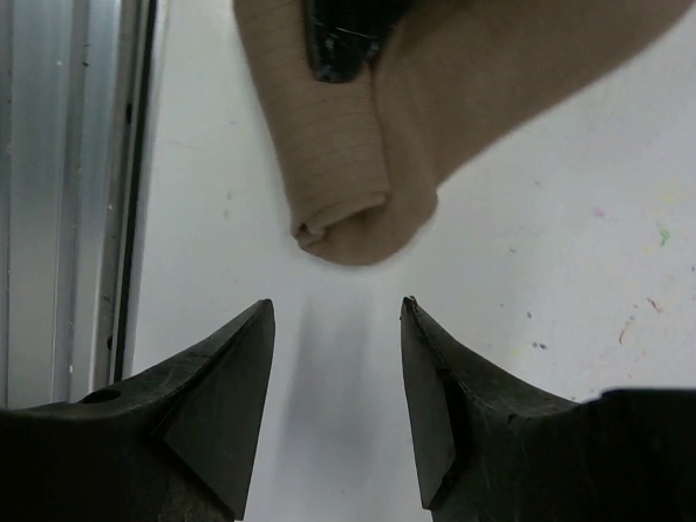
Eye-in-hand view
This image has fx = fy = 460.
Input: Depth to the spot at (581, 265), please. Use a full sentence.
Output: The distance from the camera to the spot at (581, 265) is 7.6 inches.
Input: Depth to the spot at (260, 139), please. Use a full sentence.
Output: The distance from the camera to the spot at (260, 139) is 7.2 inches.
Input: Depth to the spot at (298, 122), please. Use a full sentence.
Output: The distance from the camera to the spot at (298, 122) is 6.1 inches.
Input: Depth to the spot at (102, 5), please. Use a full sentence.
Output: The distance from the camera to the spot at (102, 5) is 6.7 inches.
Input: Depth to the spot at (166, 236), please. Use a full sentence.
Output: The distance from the camera to the spot at (166, 236) is 7.7 inches.
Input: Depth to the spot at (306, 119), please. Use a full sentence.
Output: The distance from the camera to the spot at (306, 119) is 6.1 inches.
